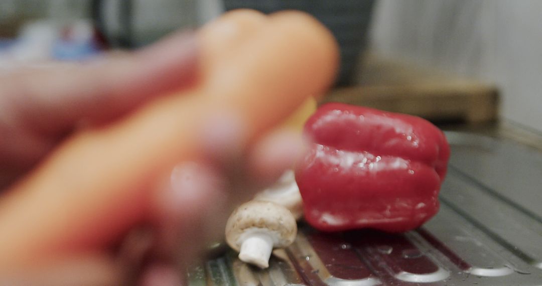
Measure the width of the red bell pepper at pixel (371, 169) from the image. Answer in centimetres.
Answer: 7.1 centimetres.
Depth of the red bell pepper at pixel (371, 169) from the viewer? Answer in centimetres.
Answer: 49.5 centimetres.
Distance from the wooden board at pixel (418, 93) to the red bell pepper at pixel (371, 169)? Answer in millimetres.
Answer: 335 millimetres.
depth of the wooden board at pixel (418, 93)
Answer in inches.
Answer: 32.0 inches.
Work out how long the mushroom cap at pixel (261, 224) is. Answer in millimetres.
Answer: 39 millimetres.
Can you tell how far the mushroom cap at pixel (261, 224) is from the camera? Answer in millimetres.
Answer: 456 millimetres.
